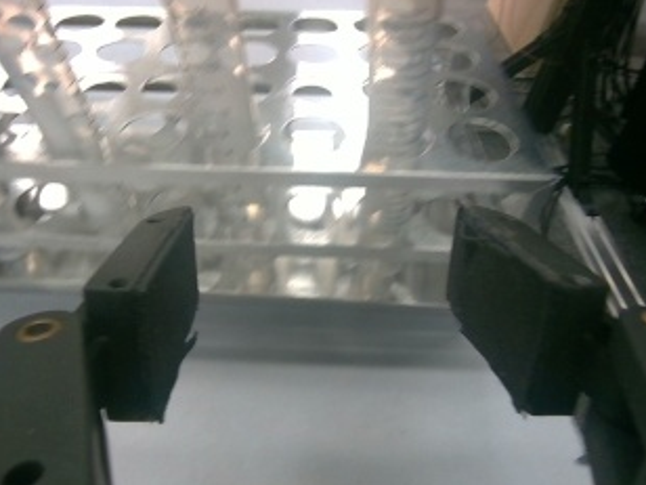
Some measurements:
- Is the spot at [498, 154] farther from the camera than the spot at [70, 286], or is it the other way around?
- The spot at [70, 286].
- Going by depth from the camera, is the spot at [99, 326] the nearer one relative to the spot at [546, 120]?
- Yes.
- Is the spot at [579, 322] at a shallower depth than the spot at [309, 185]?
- Yes.
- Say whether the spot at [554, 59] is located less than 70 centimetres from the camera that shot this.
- No.
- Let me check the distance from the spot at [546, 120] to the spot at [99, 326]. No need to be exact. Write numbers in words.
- One hundred sixty-one centimetres.
